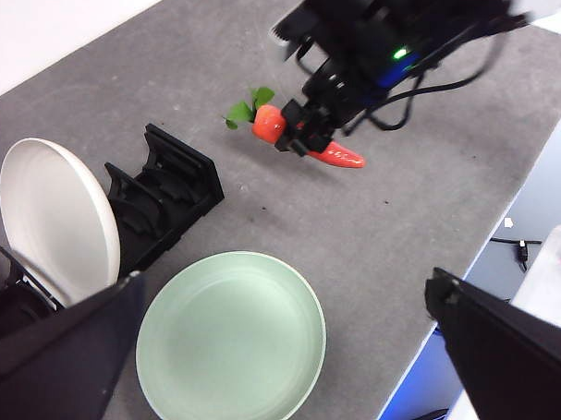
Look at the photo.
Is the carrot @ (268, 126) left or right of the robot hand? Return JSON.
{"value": "left"}
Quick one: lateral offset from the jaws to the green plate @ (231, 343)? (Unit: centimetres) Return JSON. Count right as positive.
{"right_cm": -6.2}
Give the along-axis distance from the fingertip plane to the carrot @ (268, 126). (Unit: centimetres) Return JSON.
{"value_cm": 37.3}
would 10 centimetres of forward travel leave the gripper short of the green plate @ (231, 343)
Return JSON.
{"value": true}
